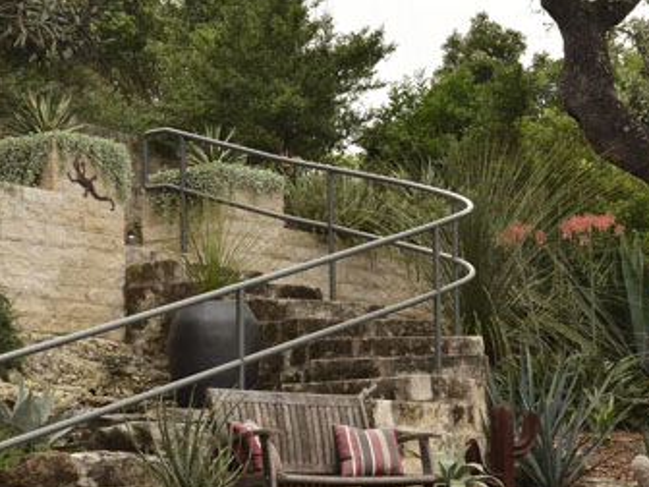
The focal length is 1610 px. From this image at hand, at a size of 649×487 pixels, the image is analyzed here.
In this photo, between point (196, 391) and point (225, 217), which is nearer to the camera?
point (196, 391)

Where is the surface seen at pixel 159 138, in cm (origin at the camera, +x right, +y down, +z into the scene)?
(-173, -111, 1703)

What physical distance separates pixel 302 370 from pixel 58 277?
7.26 feet

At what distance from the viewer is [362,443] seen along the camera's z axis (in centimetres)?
855

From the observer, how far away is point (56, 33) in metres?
16.2

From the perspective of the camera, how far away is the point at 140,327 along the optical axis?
12.1 meters

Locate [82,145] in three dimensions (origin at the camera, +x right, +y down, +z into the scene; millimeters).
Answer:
(-1842, -744, 12383)

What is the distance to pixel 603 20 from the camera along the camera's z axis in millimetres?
14229

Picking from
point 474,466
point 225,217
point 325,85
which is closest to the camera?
point 474,466

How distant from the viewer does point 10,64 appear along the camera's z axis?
17.1m

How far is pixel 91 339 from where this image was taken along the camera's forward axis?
38.3 ft

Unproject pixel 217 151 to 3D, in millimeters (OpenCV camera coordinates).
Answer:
(-1087, -934, 16443)

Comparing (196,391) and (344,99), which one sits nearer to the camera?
(196,391)

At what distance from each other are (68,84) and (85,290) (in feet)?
35.7

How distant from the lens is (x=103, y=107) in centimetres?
2343

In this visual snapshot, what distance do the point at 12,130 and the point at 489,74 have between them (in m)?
14.9

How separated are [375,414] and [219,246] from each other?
9.60 ft

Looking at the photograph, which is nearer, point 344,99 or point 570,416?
point 570,416

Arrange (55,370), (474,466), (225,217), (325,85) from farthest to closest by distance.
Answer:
1. (325,85)
2. (225,217)
3. (55,370)
4. (474,466)

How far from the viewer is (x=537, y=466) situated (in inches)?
387

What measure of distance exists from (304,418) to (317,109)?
529 inches

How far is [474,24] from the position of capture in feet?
96.2

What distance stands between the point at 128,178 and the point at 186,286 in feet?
3.86
